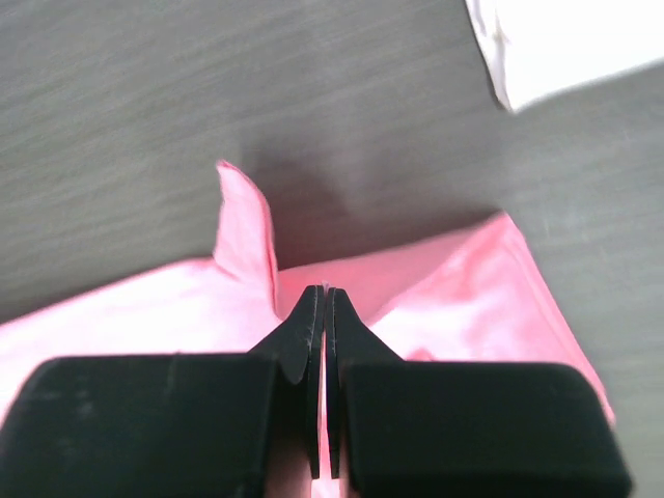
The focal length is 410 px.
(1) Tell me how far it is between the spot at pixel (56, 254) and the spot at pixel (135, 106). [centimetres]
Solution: That's roughly 14.1 centimetres.
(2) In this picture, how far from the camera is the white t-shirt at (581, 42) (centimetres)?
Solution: That's 20.9 centimetres.
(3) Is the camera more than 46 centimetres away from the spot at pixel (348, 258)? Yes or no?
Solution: no
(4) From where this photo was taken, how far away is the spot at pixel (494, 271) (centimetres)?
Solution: It's 25.5 centimetres away.
